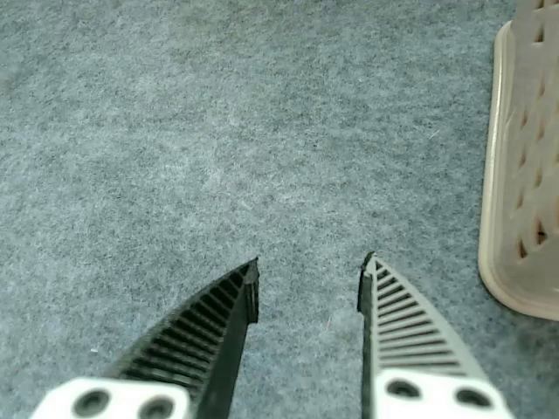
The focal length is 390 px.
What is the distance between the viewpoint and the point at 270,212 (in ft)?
0.586

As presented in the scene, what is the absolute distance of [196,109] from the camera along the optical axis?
0.211 metres

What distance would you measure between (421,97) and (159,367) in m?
0.163

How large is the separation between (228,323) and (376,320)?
37 millimetres

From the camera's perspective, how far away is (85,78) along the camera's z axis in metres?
0.239

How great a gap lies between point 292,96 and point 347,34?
4.6cm

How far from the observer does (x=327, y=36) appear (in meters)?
0.212

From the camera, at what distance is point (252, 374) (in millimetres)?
151

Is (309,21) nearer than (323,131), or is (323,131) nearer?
(323,131)

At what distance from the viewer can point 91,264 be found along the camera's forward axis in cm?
18.7

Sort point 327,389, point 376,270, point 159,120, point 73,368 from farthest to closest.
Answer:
point 159,120 → point 73,368 → point 327,389 → point 376,270

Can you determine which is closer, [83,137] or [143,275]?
[143,275]

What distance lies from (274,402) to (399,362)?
0.076m

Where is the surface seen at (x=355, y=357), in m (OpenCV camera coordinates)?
(0.029, 0.055, 0.147)

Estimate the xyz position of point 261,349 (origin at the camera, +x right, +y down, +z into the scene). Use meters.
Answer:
(-0.007, 0.055, 0.154)

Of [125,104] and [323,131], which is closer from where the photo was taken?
[323,131]

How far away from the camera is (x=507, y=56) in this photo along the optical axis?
177mm

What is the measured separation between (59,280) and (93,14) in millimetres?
180

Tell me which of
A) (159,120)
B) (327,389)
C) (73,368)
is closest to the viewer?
(327,389)

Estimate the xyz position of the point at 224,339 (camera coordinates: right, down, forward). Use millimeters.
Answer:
(-13, 30, 92)

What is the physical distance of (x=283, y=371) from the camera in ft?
0.491

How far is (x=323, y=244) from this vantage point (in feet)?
0.550

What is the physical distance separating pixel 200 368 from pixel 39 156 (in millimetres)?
192
